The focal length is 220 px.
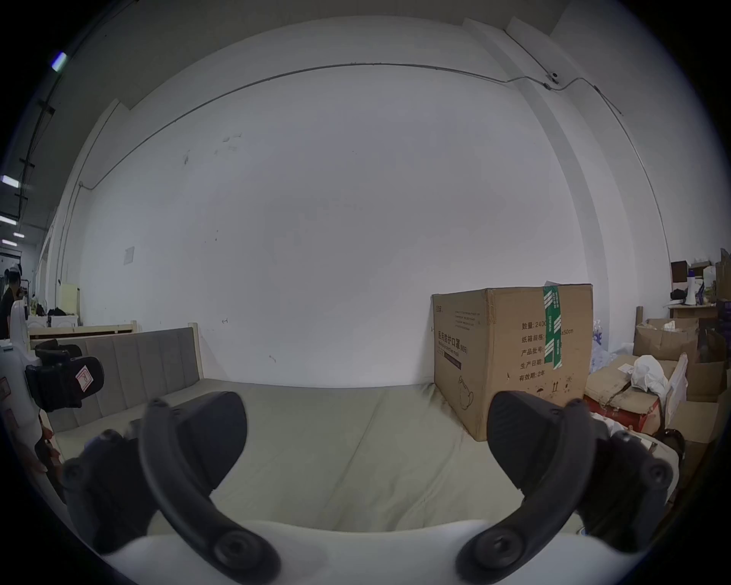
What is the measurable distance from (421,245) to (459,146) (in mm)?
833

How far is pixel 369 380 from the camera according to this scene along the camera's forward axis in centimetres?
114.4

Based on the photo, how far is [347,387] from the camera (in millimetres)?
1126

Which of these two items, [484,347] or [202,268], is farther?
[202,268]

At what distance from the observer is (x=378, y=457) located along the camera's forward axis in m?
0.520

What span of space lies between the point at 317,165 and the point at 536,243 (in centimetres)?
155.9

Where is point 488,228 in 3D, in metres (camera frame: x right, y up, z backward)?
(0.766, 0.399, -1.172)

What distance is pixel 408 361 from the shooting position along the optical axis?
1147 millimetres

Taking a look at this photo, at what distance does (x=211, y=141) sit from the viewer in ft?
4.124

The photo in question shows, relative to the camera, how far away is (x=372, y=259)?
118.1 cm

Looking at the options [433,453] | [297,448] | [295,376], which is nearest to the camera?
[433,453]

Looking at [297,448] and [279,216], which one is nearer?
[297,448]

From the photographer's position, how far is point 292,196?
3.974 feet

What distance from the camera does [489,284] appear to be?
3.790 feet

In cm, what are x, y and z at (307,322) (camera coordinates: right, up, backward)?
(-32.5, -16.8, -117.0)

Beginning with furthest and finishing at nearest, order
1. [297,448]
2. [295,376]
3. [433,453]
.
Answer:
[295,376] → [297,448] → [433,453]

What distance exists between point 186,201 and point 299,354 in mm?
1498

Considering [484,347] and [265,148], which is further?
[265,148]

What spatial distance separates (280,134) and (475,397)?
191.9 cm

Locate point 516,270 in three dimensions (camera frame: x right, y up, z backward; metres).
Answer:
(0.956, 0.143, -1.154)

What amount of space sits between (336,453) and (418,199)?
1300 mm

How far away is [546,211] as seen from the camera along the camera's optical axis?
1.162 metres

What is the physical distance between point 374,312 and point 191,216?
152.8cm
